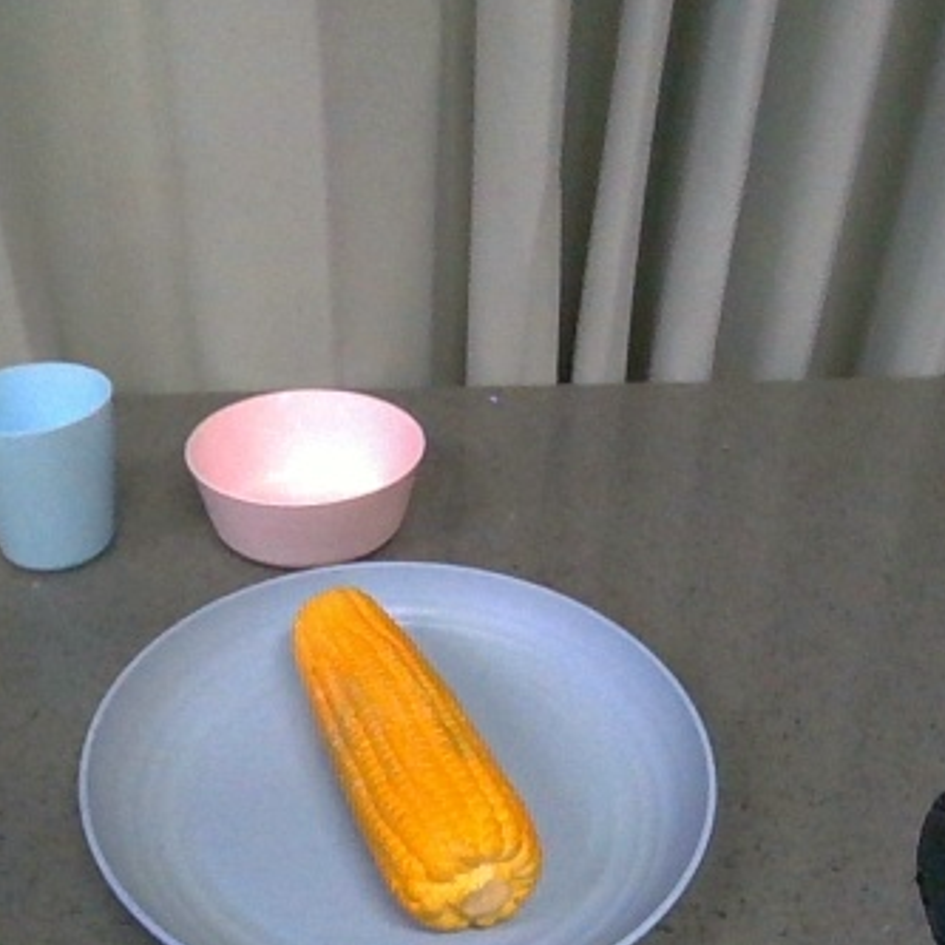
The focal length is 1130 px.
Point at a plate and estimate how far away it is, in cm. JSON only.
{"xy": [219, 830], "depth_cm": 40.0}
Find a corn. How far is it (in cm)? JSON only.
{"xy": [446, 824], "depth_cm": 34.8}
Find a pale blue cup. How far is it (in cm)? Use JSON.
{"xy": [61, 441], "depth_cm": 50.6}
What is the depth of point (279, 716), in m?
0.449
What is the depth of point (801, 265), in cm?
69.4
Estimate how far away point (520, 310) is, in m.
0.689
